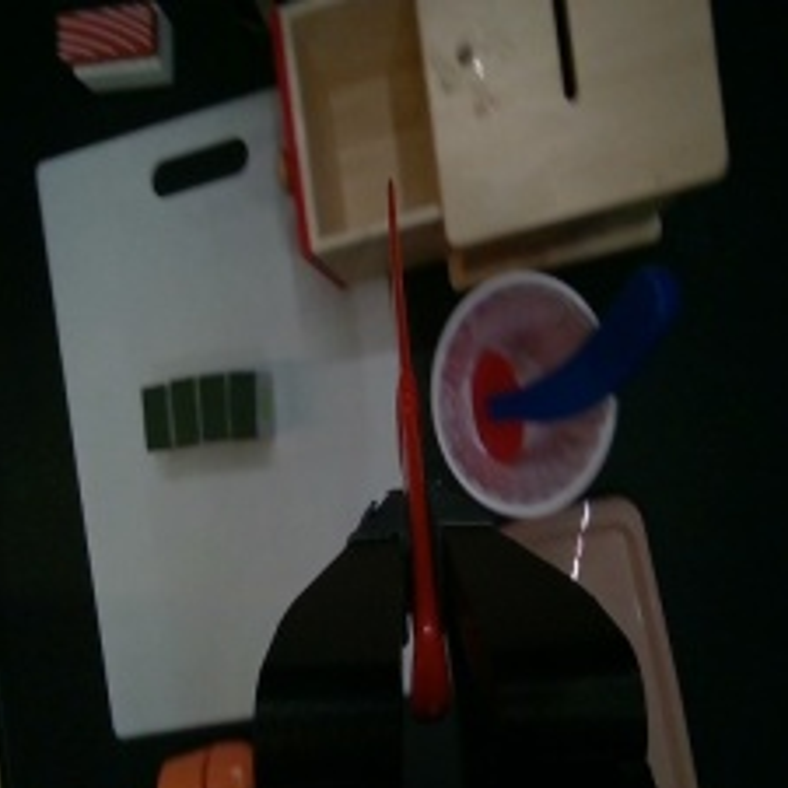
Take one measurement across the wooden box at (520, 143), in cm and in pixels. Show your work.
Actual span ≈ 24.5 cm
Edges: (285, 143), (723, 143)
Span in pixels = 723 − 285 = 438 px
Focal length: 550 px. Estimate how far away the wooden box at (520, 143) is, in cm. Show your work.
Distance = focal length × actual span ÷ span in pixels = 550 × 24.5 ÷ 438 = 30.8 cm
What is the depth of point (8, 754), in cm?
44.7
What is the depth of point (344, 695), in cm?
7.2
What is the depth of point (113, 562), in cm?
43.9
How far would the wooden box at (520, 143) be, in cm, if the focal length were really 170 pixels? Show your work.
Distance = focal length × actual span ÷ span in pixels = 170 × 24.5 ÷ 438 = 9.5 cm
